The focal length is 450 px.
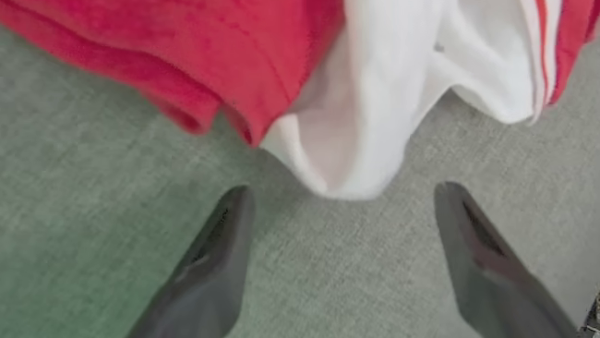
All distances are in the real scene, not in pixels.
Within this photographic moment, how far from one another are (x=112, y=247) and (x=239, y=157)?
38 mm

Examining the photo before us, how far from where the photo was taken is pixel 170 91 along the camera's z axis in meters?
0.109

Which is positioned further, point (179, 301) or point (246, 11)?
point (246, 11)

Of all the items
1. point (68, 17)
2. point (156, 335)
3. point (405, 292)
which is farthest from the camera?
point (405, 292)

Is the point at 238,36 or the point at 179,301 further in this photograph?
the point at 238,36

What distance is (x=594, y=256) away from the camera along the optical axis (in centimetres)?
23.6

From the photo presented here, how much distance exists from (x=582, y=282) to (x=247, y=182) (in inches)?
8.01

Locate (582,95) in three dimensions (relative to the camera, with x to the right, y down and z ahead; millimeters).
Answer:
(134, -35, 202)

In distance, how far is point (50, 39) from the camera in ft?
0.336

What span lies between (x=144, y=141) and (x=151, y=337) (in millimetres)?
58

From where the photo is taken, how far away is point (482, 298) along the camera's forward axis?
7.8cm

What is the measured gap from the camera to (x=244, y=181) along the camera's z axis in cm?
12.8

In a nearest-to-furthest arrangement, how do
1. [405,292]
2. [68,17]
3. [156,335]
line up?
1. [156,335]
2. [68,17]
3. [405,292]

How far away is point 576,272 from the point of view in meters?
0.228

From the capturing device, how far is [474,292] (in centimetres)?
8.0

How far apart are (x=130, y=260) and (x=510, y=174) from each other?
147 mm

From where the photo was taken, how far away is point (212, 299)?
0.081 meters

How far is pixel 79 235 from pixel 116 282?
15mm

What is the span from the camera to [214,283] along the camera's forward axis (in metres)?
0.082

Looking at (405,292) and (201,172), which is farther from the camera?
(405,292)

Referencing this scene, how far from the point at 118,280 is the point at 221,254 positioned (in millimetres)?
46

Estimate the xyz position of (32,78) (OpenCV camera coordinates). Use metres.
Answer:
(-0.059, -0.020, 0.105)

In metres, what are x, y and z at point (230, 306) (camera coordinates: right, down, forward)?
(-0.012, 0.025, 0.087)
